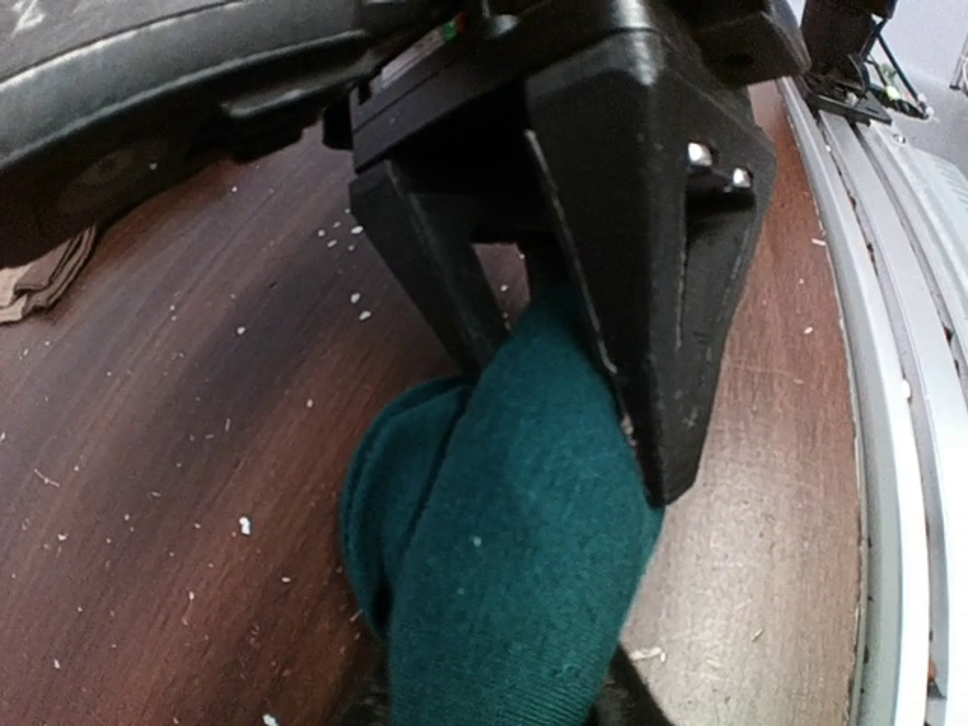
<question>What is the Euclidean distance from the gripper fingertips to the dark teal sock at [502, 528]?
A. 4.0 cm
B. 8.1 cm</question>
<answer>A. 4.0 cm</answer>
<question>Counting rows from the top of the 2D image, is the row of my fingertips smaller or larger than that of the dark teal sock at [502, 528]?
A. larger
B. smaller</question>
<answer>A. larger</answer>
